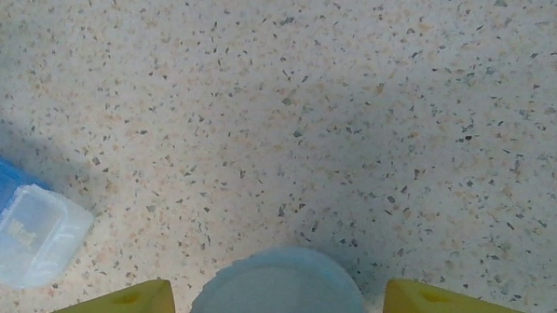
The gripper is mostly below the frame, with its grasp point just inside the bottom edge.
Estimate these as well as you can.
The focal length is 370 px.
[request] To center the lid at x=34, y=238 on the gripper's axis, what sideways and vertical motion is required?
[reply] Left 107 mm, then down 28 mm.
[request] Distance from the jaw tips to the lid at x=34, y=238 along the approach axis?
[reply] 59 mm.
